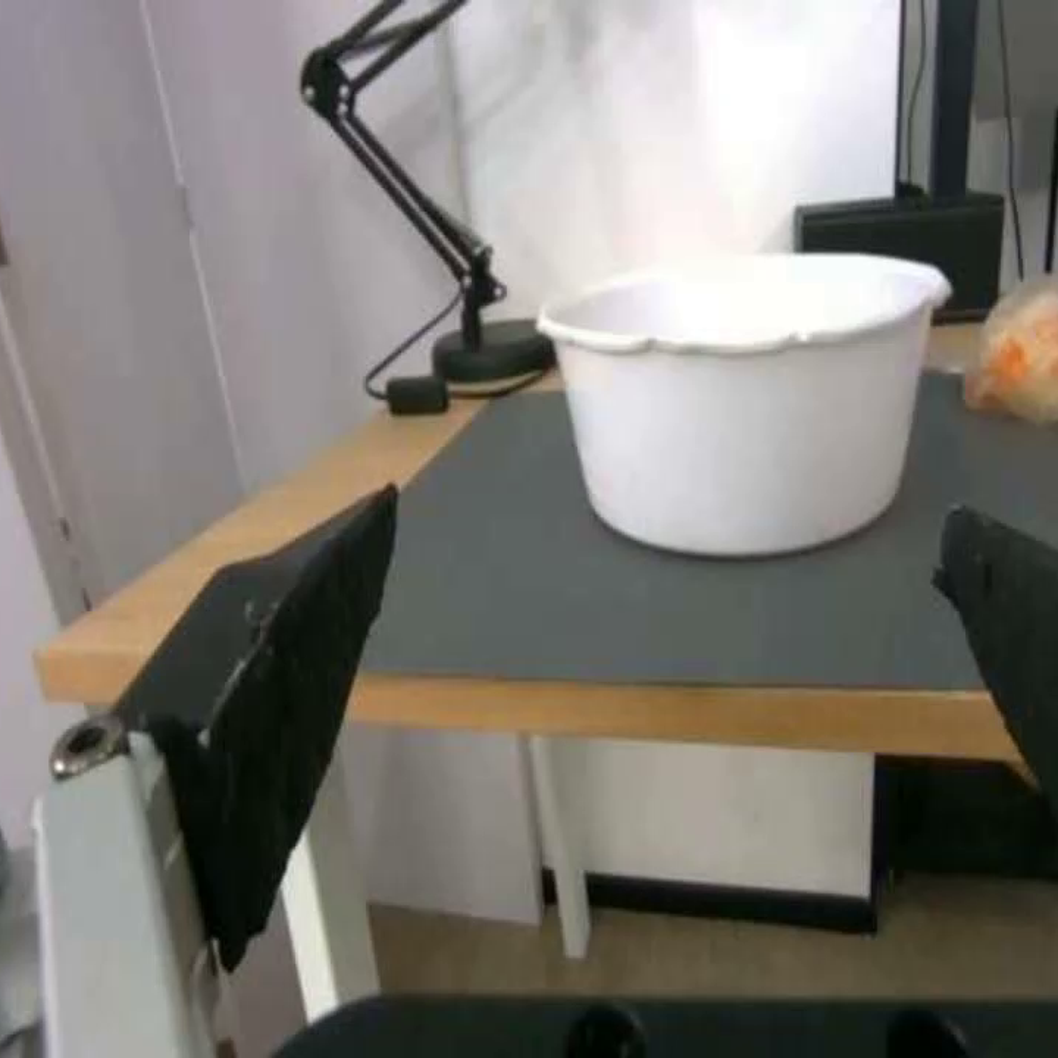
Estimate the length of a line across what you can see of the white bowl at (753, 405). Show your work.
Actual span: about 18.7 cm
Edges: (573, 422), (916, 391)
Span in pixels = sqrt((916 - 573)^2 + (422 - 391)^2) = 344 px
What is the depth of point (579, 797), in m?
1.207
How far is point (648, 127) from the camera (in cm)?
88.4
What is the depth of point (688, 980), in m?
1.142
